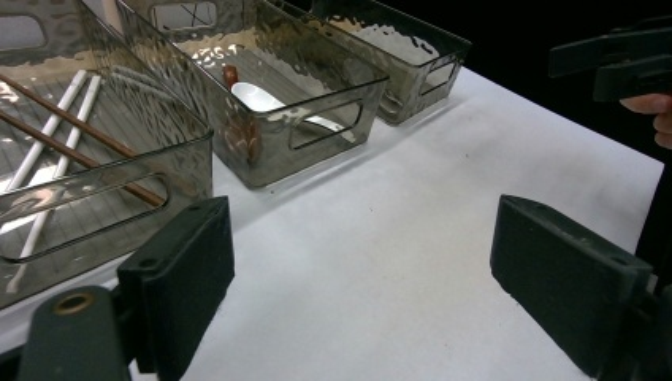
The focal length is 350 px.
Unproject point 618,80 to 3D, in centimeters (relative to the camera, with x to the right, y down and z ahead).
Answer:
(18.7, -7.3, 22.6)

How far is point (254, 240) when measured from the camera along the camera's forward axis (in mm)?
255

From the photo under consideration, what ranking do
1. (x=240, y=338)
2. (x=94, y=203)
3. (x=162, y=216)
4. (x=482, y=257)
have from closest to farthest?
(x=240, y=338) → (x=162, y=216) → (x=94, y=203) → (x=482, y=257)

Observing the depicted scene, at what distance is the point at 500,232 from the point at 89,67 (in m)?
0.43

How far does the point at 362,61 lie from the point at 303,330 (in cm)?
25.3

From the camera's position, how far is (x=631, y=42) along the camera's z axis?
27.3cm

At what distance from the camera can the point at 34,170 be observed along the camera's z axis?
0.26 m

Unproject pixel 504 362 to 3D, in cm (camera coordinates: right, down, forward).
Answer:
(11.1, 11.3, 22.5)

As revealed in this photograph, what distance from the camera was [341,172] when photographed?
1.087 ft

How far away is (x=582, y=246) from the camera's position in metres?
0.07

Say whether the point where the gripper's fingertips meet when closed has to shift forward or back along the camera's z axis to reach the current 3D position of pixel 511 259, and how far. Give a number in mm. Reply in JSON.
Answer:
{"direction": "back", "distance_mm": 28}

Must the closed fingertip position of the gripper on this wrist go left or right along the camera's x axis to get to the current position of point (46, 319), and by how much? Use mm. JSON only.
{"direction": "left", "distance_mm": 56}

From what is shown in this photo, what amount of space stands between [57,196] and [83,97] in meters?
0.21

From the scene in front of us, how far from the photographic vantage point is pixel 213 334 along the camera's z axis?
202 mm

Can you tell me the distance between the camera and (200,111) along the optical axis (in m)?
0.30

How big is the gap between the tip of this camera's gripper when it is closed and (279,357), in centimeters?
13.1

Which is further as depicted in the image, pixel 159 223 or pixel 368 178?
pixel 368 178

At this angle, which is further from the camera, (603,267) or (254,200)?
(254,200)

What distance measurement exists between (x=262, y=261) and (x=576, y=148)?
44.9cm

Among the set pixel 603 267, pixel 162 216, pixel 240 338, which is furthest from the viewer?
pixel 162 216

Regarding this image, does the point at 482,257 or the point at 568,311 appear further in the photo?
the point at 482,257

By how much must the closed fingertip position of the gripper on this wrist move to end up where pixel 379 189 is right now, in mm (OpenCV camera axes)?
(32, -9, 210)

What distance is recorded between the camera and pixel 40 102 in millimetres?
295

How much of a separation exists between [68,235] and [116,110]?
0.15 metres

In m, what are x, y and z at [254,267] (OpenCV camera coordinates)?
(-0.057, 0.053, 0.239)

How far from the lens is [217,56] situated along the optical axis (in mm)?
451

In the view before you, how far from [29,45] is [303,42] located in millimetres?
265
